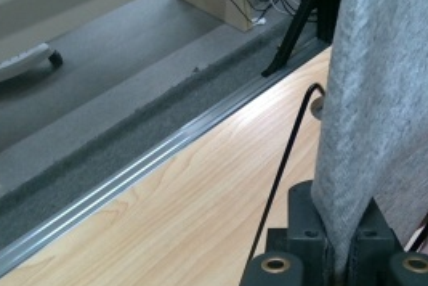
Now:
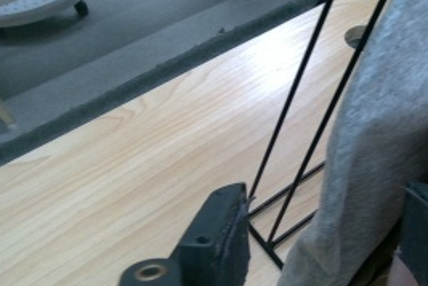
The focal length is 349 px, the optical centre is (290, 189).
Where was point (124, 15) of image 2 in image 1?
[98, 62]
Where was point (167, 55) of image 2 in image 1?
[145, 99]
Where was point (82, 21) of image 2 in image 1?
[57, 72]
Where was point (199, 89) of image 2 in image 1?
[184, 174]
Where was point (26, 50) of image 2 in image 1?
[4, 106]
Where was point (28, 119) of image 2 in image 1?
[12, 177]
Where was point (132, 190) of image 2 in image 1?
[134, 283]
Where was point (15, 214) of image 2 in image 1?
out of view
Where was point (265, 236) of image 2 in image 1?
out of view
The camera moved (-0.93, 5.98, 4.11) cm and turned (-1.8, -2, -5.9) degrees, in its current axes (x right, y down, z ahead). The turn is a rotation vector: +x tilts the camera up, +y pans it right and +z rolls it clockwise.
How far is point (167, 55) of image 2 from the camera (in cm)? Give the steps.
Same point in image 1: (145, 99)
Lens distortion: small
Without the rotation = (145, 99) rotated by (1.8, 2, 5.9) degrees = (168, 75)
Disparity in y = 75 - 55 = 20 px
Pixels from centre = 75 - 189 = -114 px
Depth = (focal length · move down - pixels from centre · move ahead) / disparity = (349 · 5.98 - (-114) · 4.11) / 20 = (2087.02 - (-468.54)) / 20 = 2555.56 / 20 = 127.8 cm
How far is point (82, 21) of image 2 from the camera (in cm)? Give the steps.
Same point in image 1: (57, 72)
Lens distortion: small
Without the rotation = (57, 72) rotated by (1.8, 2, 5.9) degrees = (85, 40)
Disparity in y = 40 - 21 = 19 px
Pixels from centre = 40 - 189 = -149 px
Depth = (focal length · move down - pixels from centre · move ahead) / disparity = (349 · 5.98 - (-149) · 4.11) / 19 = (2087.02 - (-612.39)) / 19 = 2699.41 / 19 = 142.1 cm
